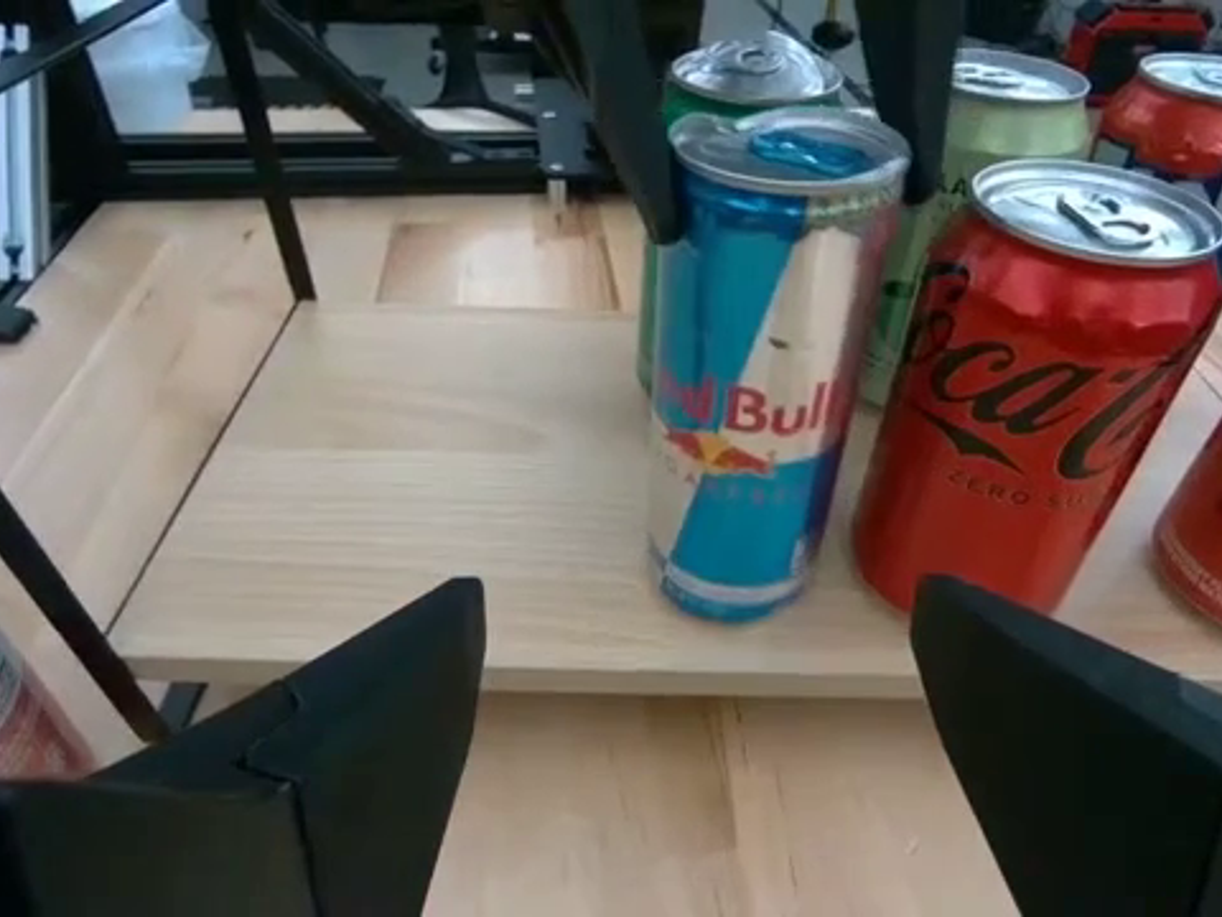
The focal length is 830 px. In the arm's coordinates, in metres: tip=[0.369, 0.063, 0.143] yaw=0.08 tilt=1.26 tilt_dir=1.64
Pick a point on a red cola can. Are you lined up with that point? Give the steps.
Red cola can: pixel (1027, 383)
Where the gripper would land, going straight down: below the image
Gap right in the image ≈ 0.079 m
Gap up in the image ≈ 0.082 m
Image right, in the arm's axes = (cos(yaw), sin(yaw)) = (cos(0.08), sin(0.08)) = (0.997, 0.080)
Image up, in the arm's axes = (-sin(yaw), cos(yaw)) = (-0.080, 0.997)
Move = gap right × image right + gap up × image up = 0.079 × (0.997, 0.080) + 0.082 × (-0.080, 0.997) = (0.072, 0.088) m
Goal = tip + move = (0.369, 0.063) + (0.072, 0.088) = (0.441, 0.151) m
Distance to move = √(0.072² + 0.088²) = 0.114 m
Lined up (within 0.02 m)? 0.114 ≥ 0.02, so no
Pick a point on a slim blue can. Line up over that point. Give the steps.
Slim blue can: pixel (762, 357)
Where the gripper would land, going straight down: below the image
Gap right in the image ≈ 0.019 m
Gap up in the image ≈ 0.086 m
Image right, in the arm's axes = (cos(yaw), sin(yaw)) = (cos(0.08), sin(0.08)) = (0.997, 0.080)
Image up, in the arm's axes = (-sin(yaw), cos(yaw)) = (-0.080, 0.997)
Move = gap right × image right + gap up × image up = 0.019 × (0.997, 0.080) + 0.086 × (-0.080, 0.997) = (0.012, 0.087) m
Goal = tip + move = (0.369, 0.063) + (0.012, 0.087) = (0.381, 0.150) m
Distance to move = √(0.012² + 0.087²) = 0.088 m
Lined up before the move (within 0.02 m)? 0.088 ≥ 0.02, so no
